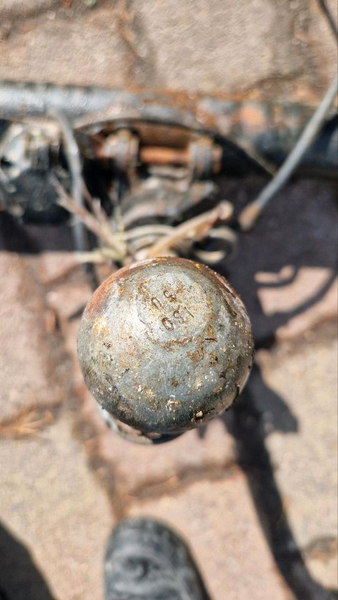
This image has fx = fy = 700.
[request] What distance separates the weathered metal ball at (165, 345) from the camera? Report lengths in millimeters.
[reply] 193 mm
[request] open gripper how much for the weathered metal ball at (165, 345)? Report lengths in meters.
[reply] 0.050 m
